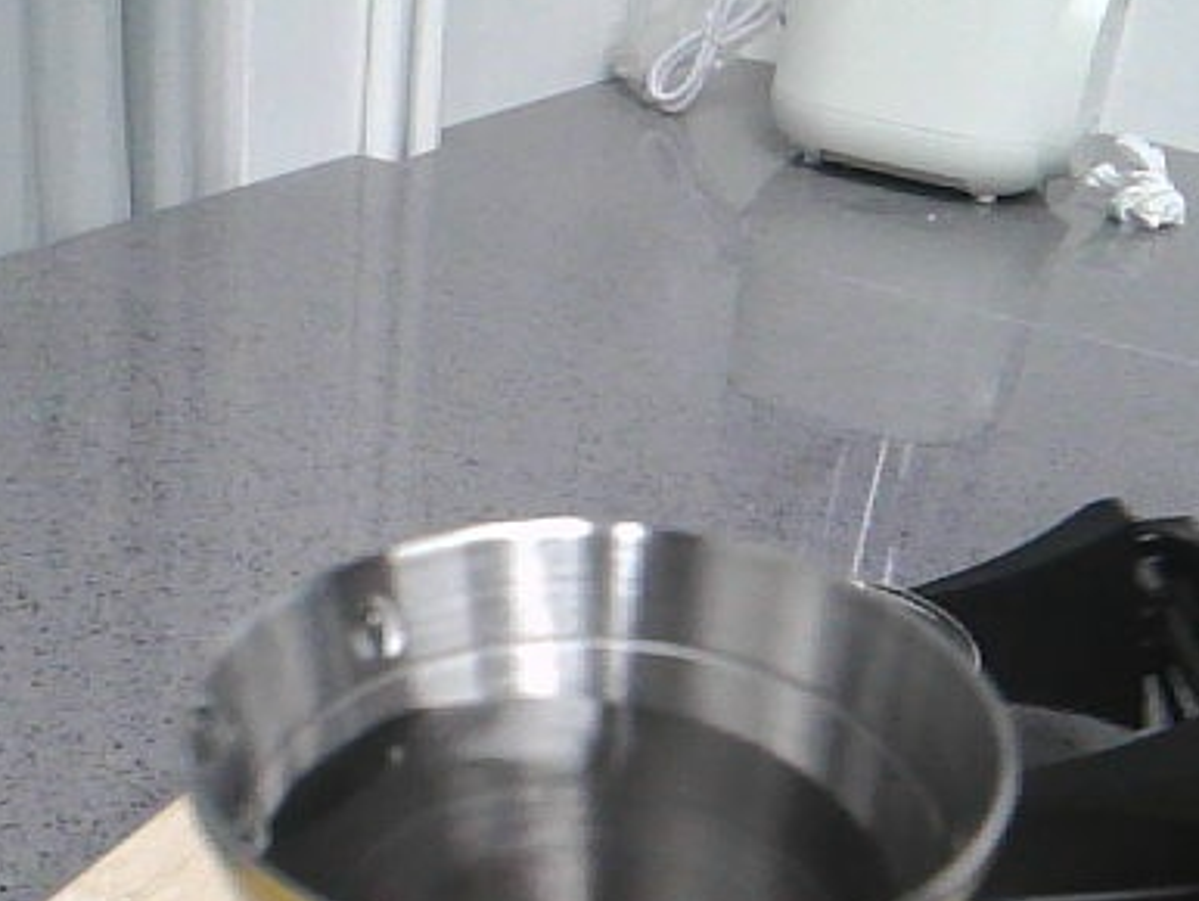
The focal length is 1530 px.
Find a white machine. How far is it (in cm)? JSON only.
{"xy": [945, 51], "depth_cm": 96.9}
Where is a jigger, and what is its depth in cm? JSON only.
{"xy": [582, 803], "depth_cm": 11.0}
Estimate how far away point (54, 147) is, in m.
0.695
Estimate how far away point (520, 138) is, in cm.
99.2
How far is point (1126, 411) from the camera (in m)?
0.693
